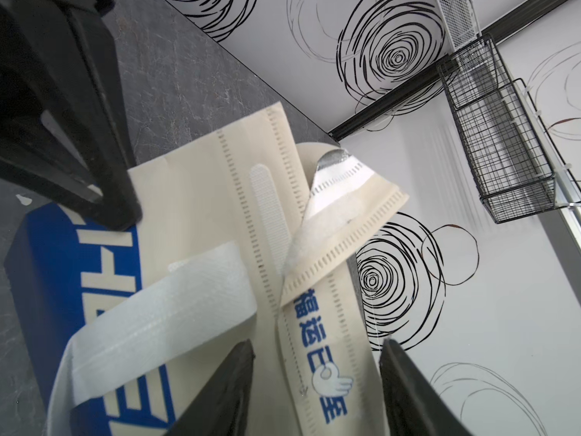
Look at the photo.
> How far do I shift left or right to line up with the white closure strip @ <91, 370> (inches)? Reply in plain English.
3.9 in to the left, approximately.
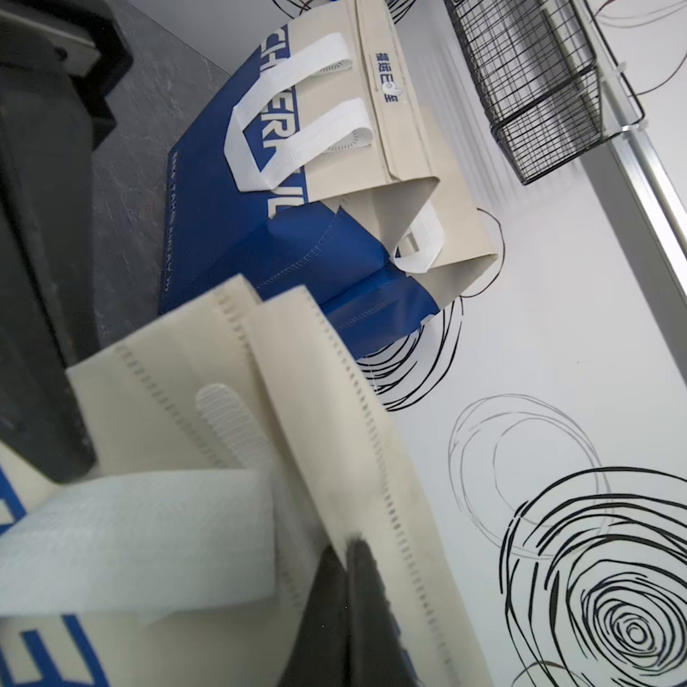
> How far do I shift left or right to line up with the white handle @ <426, 230> (inches)? Reply in plain English.
2.7 in to the right, approximately.
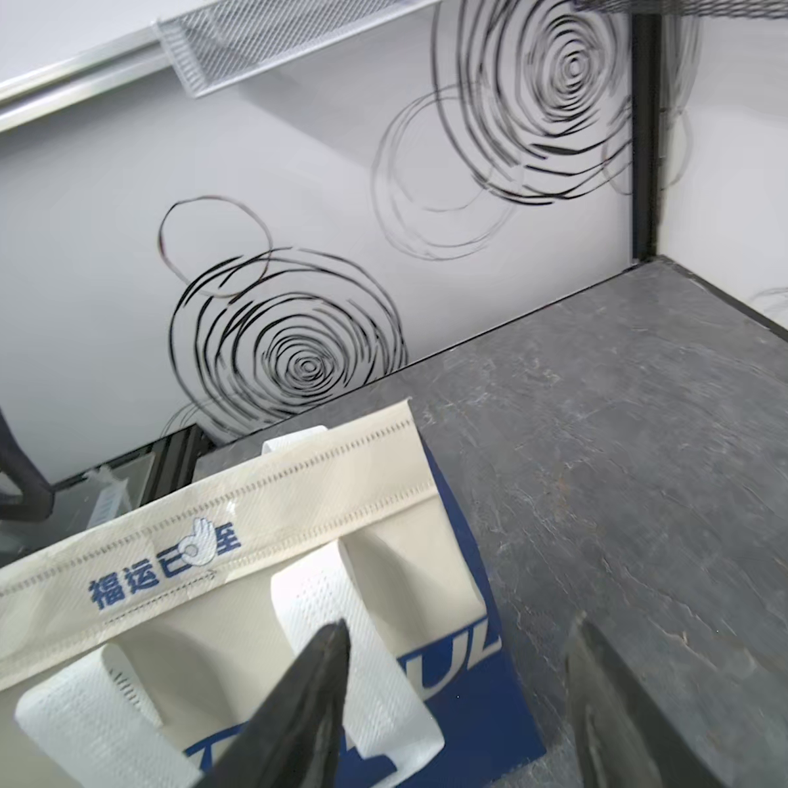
> How far do I shift left or right to line up with the bag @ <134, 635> (inches)? Reply in plain English.
4.6 in to the left, approximately.
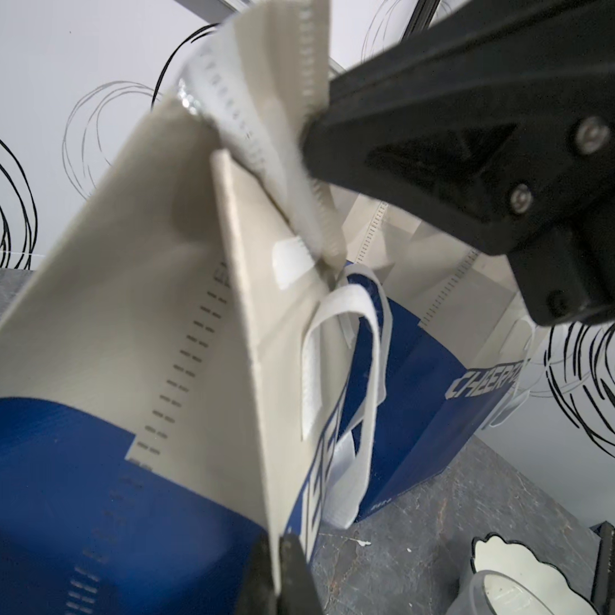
> How far do I shift left or right to line up with the bag @ <135, 437> (inches)? Reply in plain English.
1.4 in to the left, approximately.
